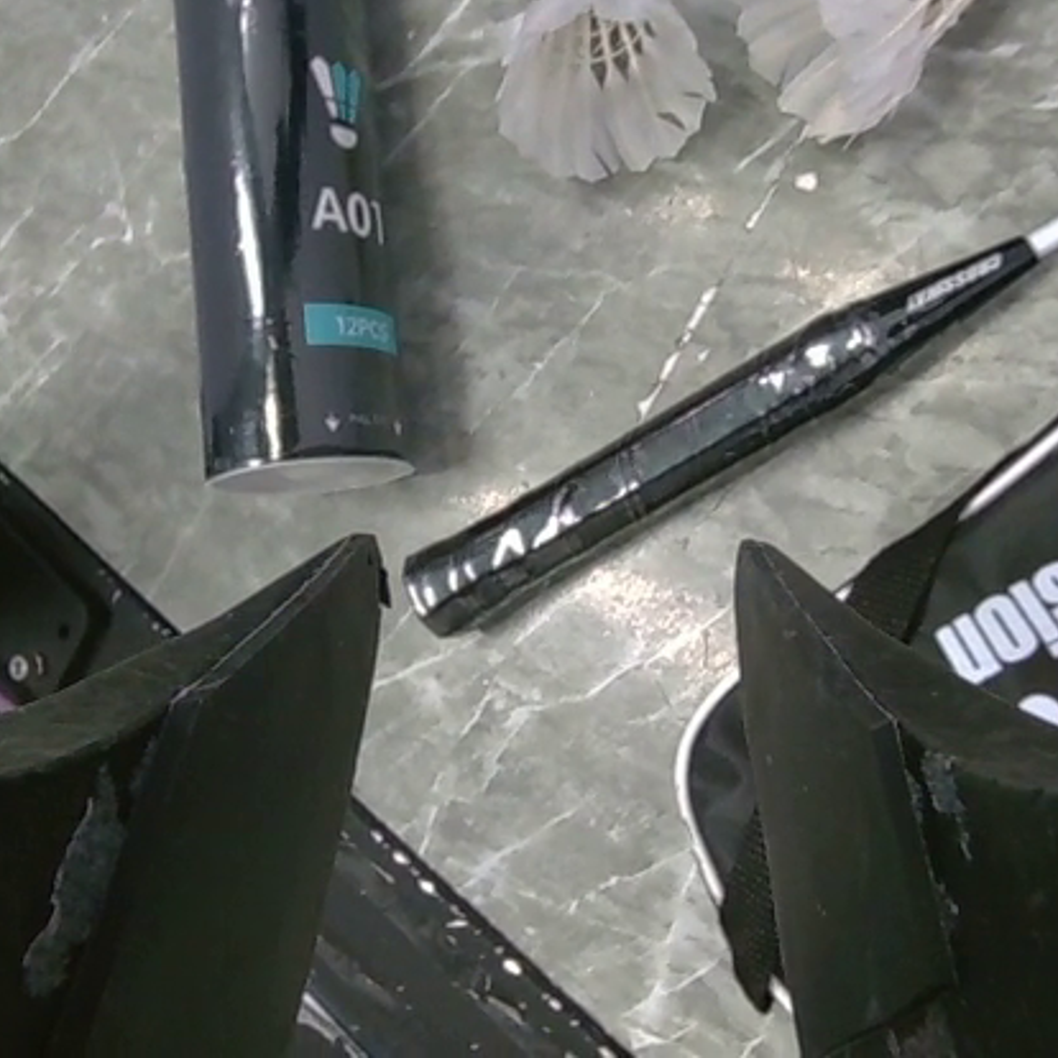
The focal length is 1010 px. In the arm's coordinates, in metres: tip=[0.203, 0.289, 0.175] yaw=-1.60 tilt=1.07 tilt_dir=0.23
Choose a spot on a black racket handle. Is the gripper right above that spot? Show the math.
Black racket handle: at (463, 578)
Where the gripper would land: (814, 569)
Gap right in the picture ≈ -0.102 m
Gap up in the picture ≈ -0.003 m
Picture right, in the arm's axes = (cos(yaw), sin(yaw)) = (cos(-1.60), sin(-1.60)) = (-0.029, -1.000)
Picture up, in the arm's axes = (-sin(yaw), cos(yaw)) = (1.000, -0.029)
Move = gap right · picture right + gap up · picture up = -0.102 · (-0.029, -1.000) + (-0.003) · (1.000, -0.029) = (0.000, 0.102) m
New position = tip + move = (0.203, 0.289) + (0.000, 0.102) = (0.203, 0.391) m
Distance to move = √(0.000² + 0.102²) = 0.102 m
Lined up (within 0.02 m)? 0.102 ≥ 0.02, so no
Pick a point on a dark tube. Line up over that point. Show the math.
Dark tube: at (290, 246)
Where the gripper would land: (814, 569)
Gap right in the picture ≈ -0.147 m
Gap up in the picture ≈ 0.100 m
Picture right, in the arm's axes = (cos(yaw), sin(yaw)) = (cos(-1.60), sin(-1.60)) = (-0.029, -1.000)
Picture up, in the arm's axes = (-sin(yaw), cos(yaw)) = (1.000, -0.029)
Move = gap right · picture right + gap up · picture up = -0.147 · (-0.029, -1.000) + 0.100 · (1.000, -0.029) = (0.104, 0.144) m
New position = tip + move = (0.203, 0.289) + (0.104, 0.144) = (0.307, 0.433) m
Distance to move = √(0.104² + 0.144²) = 0.178 m
Lined up before the move (within 0.02 m)? 0.178 ≥ 0.02, so no
